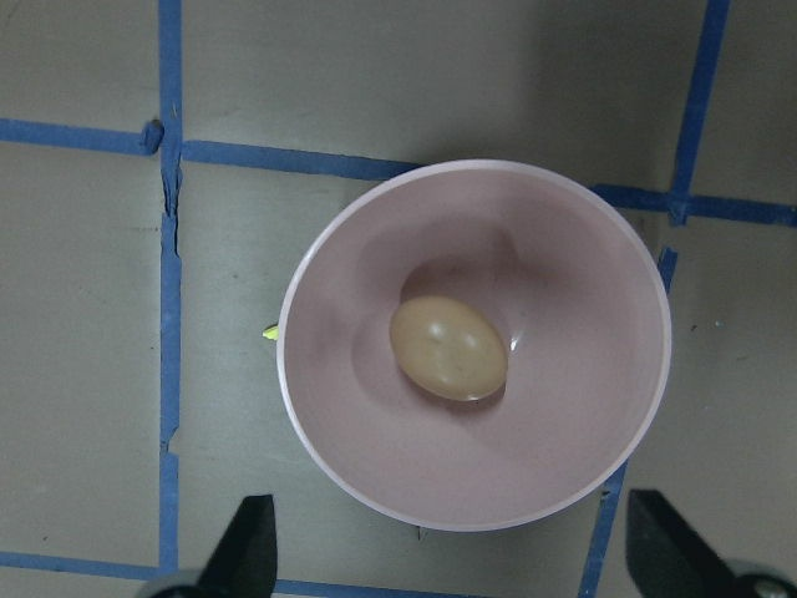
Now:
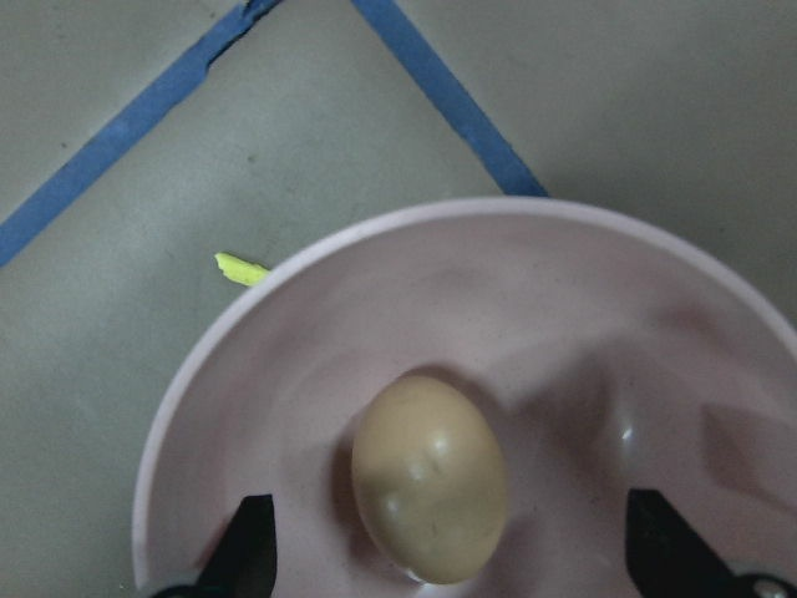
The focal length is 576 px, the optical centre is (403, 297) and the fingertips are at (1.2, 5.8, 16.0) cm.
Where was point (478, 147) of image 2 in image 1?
[330, 171]
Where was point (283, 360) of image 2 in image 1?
[329, 355]
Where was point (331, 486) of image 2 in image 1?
[414, 391]
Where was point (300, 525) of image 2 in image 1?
[414, 420]
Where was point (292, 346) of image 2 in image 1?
[327, 346]
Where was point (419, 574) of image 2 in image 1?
[476, 395]
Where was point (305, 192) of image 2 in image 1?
[273, 268]
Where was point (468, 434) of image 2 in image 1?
[444, 311]
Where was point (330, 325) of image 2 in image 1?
[337, 319]
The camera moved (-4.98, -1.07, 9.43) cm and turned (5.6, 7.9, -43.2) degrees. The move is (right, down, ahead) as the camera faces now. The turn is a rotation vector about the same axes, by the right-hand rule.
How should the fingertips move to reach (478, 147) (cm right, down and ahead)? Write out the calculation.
Same point in image 1: (330, 171)
Lens distortion: small
Corrected for the turn = (330, 171) rotated by (-5.6, -7.9, 43.2) degrees = (344, 178)
Parallax in x = 344 − 478 = -134 px
Pixels from centre = 344 − 403 = -59 px
Depth = (focal length × move right − pixels from centre × move ahead) ÷ parallax = (576 × (-4.98) − (-59) × 9.43) ÷ (-134) = (-2868.48 − (-556.37)) ÷ (-134) = -2312.11 ÷ (-134) = 17.3 cm
Right of the camera = (x − centre x) × depth ÷ focal length = (478 − 403) × 17.3 ÷ 576 = 2.3 cm
Down from the camera = (y − centre y) × depth ÷ focal length = (147 − 297) × 17.3 ÷ 576 = -4.5 cm
Offset = (right, down, depth) − fingertips = (2.3, -4.5, 17.3) − (1.2, 5.8, 16.0) = (1.1, -10.3, 1.3) cm
Would closing now pinch that exact spot? no
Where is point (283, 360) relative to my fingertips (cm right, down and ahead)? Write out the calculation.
Same point in image 1: (329, 355)
Lens distortion: small
Corrected for the turn = (329, 355) rotated by (-5.6, -7.9, 43.2) degrees = (211, 311)
Parallax in x = 211 − 283 = -72 px
Pixels from centre = 211 − 403 = -192 px
Depth = (focal length × move right − pixels from centre × move ahead) ÷ parallax = (576 × (-4.98) − (-192) × 9.43) ÷ (-72) = (-2868.48 − (-1810.56)) ÷ (-72) = -1057.92 ÷ (-72) = 14.7 cm
Right of the camera = (x − centre x) × depth ÷ focal length = (283 − 403) × 14.7 ÷ 576 = -3.1 cm
Down from the camera = (y − centre y) × depth ÷ focal length = (360 − 297) × 14.7 ÷ 576 = 1.6 cm
Offset = (right, down, depth) − fingertips = (-3.1, 1.6, 14.7) − (1.2, 5.8, 16.0) = (-4.3, -4.2, -1.3) cm
Would closing now pinch that exact spot? no
